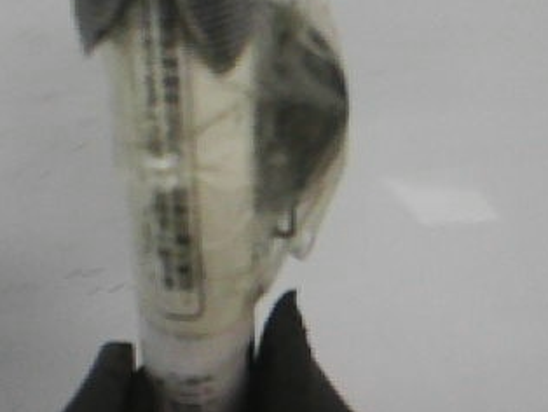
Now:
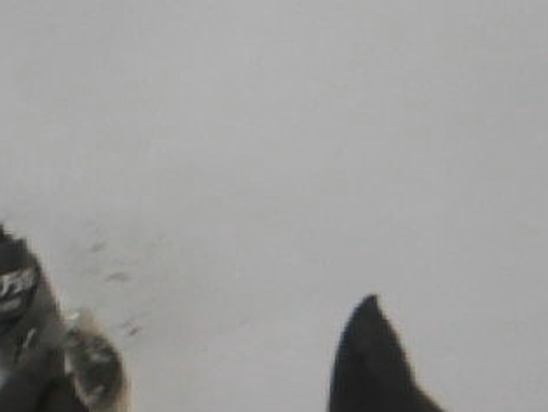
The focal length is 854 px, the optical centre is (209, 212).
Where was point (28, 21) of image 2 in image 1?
out of view
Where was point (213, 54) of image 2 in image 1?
out of view
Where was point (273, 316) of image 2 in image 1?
[384, 71]
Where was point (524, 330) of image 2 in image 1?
out of view
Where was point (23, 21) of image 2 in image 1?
out of view
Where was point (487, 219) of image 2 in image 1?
out of view
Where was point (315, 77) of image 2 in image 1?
out of view
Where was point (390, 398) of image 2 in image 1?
on the gripper
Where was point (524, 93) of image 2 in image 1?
out of view
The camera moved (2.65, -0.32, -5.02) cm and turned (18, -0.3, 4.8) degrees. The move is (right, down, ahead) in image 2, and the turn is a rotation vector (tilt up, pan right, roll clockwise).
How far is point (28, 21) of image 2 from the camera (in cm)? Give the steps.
In image 1: out of view, so can't triangulate
Depth ≈ 24.9 cm
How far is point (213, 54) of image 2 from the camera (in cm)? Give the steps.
In image 1: out of view, so can't triangulate
Depth ≈ 25.4 cm
